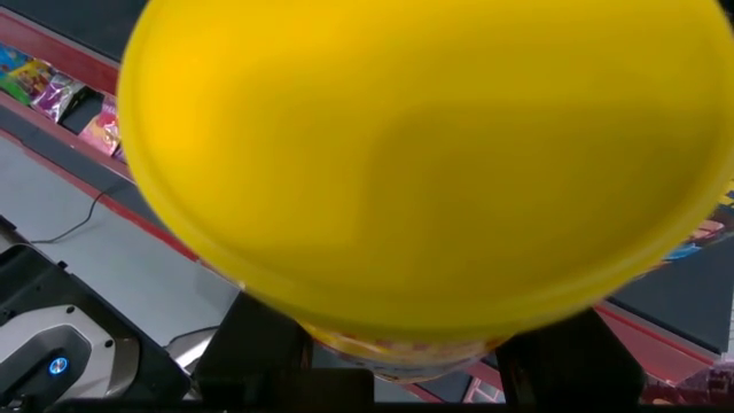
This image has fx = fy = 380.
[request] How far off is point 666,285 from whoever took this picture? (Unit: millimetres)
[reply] Depth: 277 mm.
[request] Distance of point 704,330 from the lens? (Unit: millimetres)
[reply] I'd say 263 mm.
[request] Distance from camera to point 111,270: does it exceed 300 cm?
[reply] No.
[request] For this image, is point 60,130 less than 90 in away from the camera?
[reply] Yes.
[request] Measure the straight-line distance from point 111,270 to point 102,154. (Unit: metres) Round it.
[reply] They're about 0.54 m apart.
